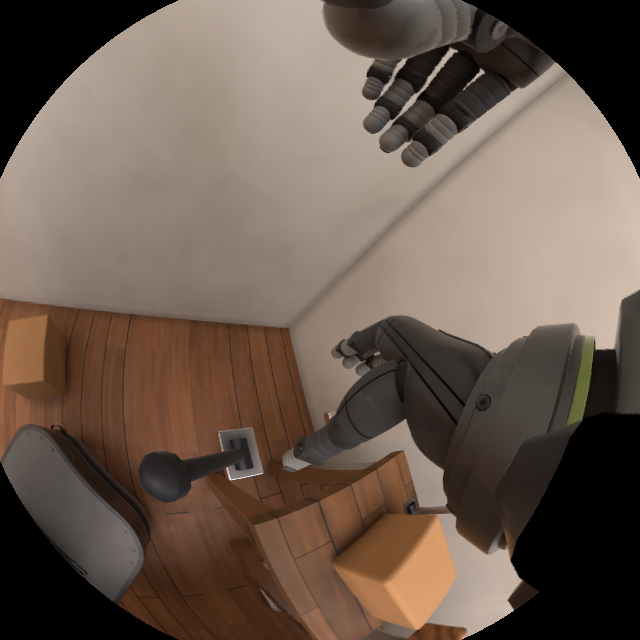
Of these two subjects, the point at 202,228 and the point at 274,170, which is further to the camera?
the point at 202,228

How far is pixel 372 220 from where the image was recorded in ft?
1.958

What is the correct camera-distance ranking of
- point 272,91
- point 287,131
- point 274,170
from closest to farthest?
1. point 272,91
2. point 287,131
3. point 274,170

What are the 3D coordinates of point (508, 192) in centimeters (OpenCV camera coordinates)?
(49.2, -33.3, 31.8)

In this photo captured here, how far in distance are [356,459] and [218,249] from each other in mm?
842

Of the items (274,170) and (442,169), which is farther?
(442,169)

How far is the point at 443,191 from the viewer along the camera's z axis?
1.563 ft

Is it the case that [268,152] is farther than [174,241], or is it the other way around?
[174,241]

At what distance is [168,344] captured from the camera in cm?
67.0

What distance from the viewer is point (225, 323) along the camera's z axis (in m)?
0.880

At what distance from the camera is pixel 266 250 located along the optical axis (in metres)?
0.602

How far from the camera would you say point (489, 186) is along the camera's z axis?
0.359m

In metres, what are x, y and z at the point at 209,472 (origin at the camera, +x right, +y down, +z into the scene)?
(-0.078, 0.108, 0.108)

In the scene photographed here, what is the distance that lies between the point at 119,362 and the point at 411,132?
920 mm

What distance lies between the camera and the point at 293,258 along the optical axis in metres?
0.665

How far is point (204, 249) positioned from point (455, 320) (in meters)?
0.707

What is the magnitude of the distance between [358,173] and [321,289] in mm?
499

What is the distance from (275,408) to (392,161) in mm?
952

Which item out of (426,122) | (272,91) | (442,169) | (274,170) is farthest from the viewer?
(442,169)

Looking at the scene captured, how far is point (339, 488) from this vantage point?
233 mm

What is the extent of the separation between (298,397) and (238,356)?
0.323 meters

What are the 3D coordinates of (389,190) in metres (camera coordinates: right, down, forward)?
(0.199, -0.371, 0.503)

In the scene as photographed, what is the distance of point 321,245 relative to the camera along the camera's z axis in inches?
25.43
